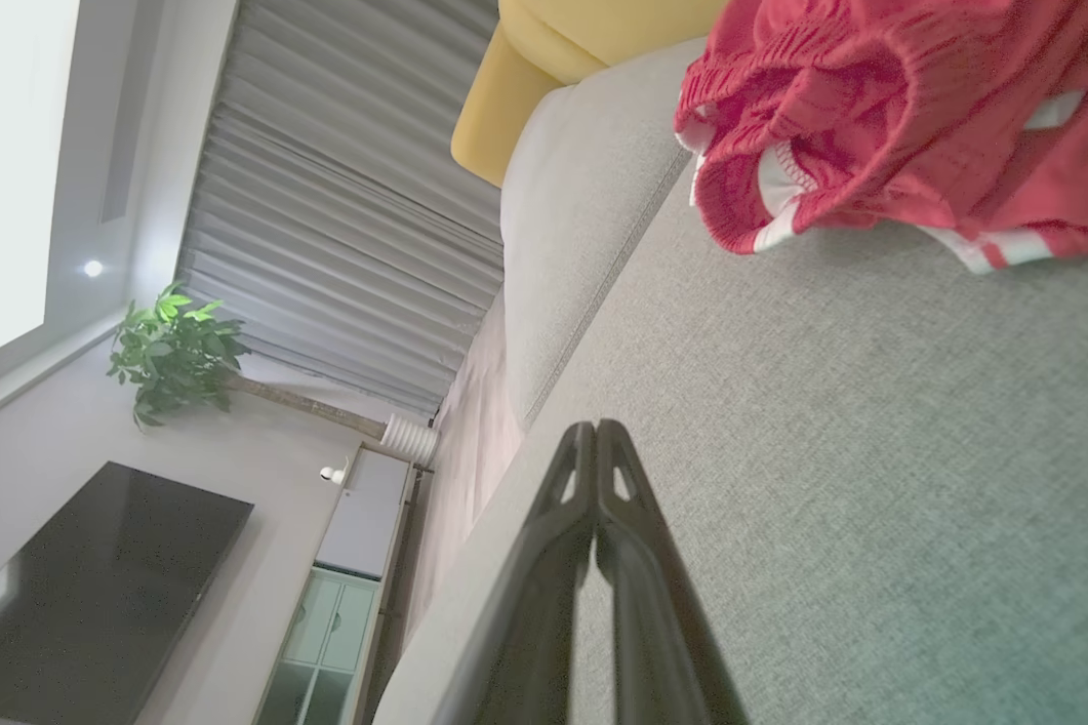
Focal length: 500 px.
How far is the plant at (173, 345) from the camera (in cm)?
308.9
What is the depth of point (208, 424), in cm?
309.8
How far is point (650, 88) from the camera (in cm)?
62.6
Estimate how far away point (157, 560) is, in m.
2.228
